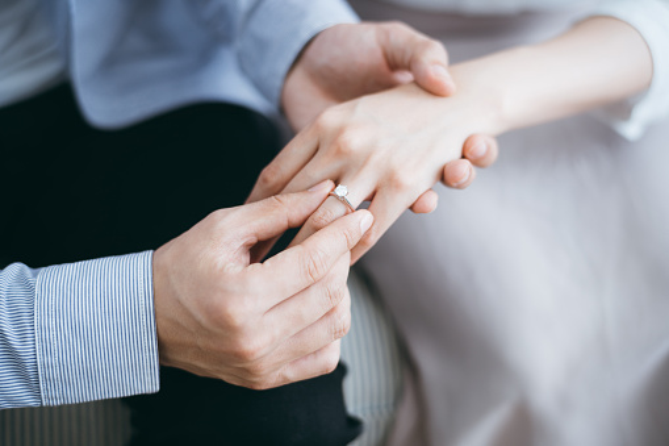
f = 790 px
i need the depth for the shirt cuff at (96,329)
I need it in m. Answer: Depth: 0.428 metres.
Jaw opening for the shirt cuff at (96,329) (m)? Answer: Around 0.080 metres across.
